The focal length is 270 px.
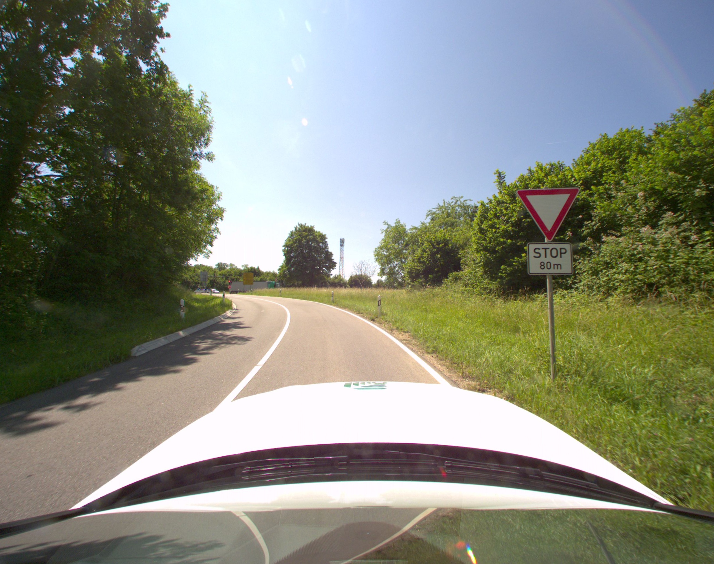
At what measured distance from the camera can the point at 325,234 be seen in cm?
6224

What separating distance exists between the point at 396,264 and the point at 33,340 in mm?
26527

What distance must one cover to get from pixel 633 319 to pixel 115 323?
15.6 m

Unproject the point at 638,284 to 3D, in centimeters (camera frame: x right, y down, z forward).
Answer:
(686, 9, 662)

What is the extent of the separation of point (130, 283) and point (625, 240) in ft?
63.3

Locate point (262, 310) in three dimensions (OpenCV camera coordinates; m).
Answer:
(-5.95, 1.79, 15.92)

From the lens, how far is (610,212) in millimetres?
8333

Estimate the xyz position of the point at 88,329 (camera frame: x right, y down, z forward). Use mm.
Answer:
(-8536, 1514, 8318)

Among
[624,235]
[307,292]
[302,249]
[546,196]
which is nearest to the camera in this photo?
[546,196]

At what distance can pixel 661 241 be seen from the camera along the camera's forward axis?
6669mm

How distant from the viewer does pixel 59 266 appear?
9.79 m

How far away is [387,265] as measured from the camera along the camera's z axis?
30.0 m

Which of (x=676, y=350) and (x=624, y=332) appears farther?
(x=624, y=332)

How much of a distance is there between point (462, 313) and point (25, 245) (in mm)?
13715

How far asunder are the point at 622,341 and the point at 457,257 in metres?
16.0

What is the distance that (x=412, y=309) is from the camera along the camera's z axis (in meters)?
13.4

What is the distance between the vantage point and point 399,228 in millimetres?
30362

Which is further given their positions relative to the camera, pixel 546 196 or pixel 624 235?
pixel 624 235

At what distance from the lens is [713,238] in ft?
20.7

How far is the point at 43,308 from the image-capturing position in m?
8.36

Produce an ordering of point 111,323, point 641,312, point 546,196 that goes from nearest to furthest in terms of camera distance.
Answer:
1. point 546,196
2. point 641,312
3. point 111,323

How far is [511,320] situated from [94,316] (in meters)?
13.8

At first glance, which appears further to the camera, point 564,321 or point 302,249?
point 302,249
